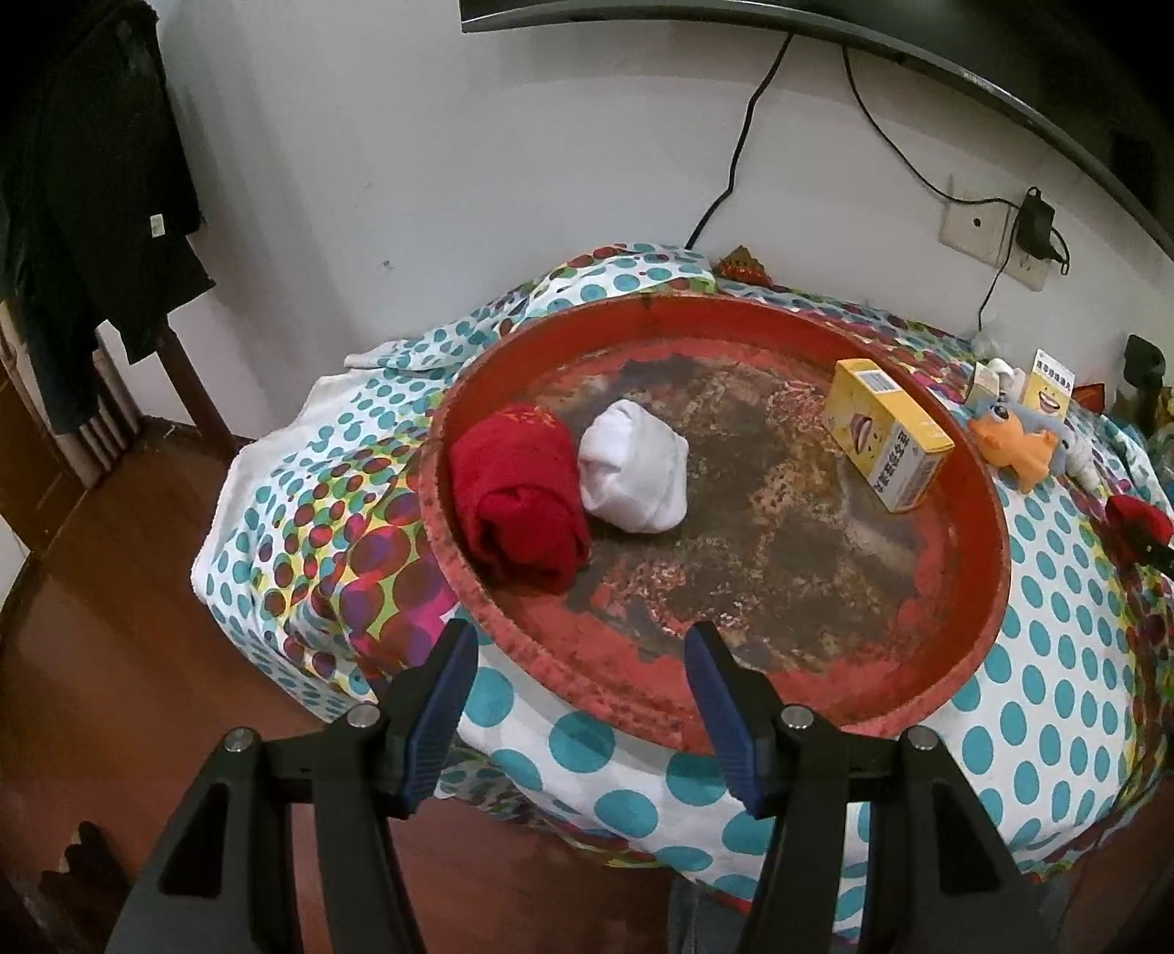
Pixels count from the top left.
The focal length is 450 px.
direction to move the yellow box at column 888, row 434 to reach the white sock roll at column 636, row 478, left or right: left
Which way the red sock roll at column 517, row 505 moves to reach the yellow box at column 888, row 434, left or right in the image: right.
